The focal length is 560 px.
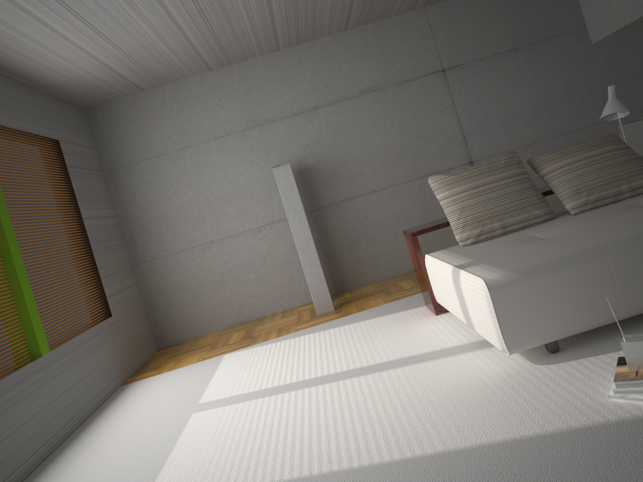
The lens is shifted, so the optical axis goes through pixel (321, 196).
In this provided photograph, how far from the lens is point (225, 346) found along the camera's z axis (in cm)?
592

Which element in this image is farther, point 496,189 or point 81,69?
point 81,69

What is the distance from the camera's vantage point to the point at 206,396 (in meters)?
4.28

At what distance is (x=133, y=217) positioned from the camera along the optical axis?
691 cm

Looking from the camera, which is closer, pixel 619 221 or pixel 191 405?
pixel 619 221

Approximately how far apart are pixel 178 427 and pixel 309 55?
472cm

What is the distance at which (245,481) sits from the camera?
8.80ft

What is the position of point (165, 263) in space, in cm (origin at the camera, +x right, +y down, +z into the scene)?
(-194, 83, 692)

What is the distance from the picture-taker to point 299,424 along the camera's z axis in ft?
10.4

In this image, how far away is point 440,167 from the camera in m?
7.01

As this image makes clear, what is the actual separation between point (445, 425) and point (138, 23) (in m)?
4.08

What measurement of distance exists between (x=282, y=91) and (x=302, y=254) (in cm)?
219

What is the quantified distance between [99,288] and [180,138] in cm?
203

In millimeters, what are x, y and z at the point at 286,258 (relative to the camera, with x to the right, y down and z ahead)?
(-444, 772, 6951)

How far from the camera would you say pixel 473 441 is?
2410 mm

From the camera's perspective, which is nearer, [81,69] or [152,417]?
[152,417]

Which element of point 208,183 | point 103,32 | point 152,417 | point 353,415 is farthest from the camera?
point 208,183

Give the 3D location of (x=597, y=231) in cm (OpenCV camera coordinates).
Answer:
(168, 21, 339)

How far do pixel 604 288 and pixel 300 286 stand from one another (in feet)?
14.4

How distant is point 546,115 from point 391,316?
3.69 metres

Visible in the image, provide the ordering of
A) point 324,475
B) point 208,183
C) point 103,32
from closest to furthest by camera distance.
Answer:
point 324,475, point 103,32, point 208,183

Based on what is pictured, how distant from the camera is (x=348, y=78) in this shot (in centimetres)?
700

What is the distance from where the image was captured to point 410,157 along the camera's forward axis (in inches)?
276
